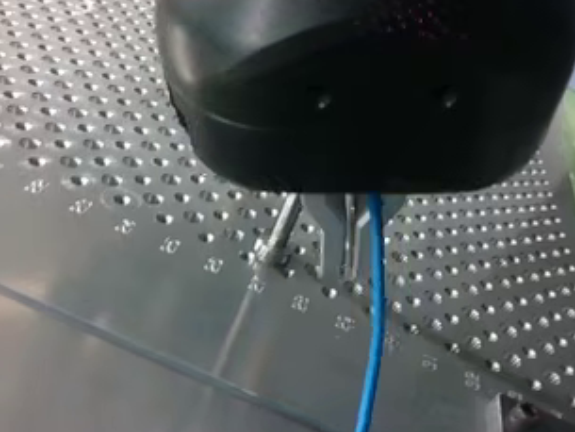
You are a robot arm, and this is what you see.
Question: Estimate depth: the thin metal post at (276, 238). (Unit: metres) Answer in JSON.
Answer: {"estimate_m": 0.252}

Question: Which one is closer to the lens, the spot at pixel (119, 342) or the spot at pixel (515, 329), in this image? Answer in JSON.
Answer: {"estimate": "spot at pixel (119, 342)"}

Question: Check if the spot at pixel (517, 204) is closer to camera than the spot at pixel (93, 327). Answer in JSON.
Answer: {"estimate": false}

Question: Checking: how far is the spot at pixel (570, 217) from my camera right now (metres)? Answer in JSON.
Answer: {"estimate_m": 0.414}

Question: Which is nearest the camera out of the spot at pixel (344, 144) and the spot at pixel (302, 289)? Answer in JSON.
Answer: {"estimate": "spot at pixel (344, 144)"}

